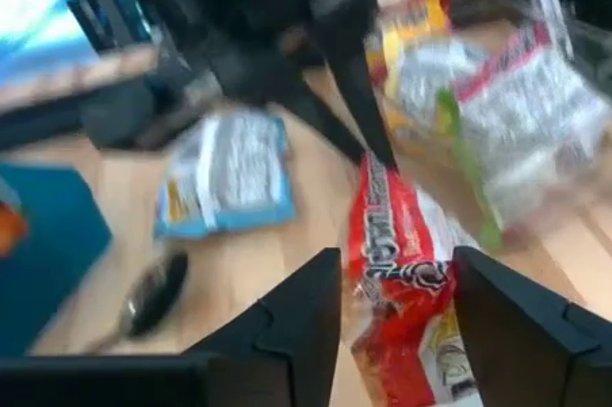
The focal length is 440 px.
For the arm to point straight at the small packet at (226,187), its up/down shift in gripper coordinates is 6 cm down.
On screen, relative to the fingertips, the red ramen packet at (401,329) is lower.
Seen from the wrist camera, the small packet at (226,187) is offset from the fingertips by 12 cm left.
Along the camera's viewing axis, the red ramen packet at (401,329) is 11 cm out.
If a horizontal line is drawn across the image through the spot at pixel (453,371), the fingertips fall above it.
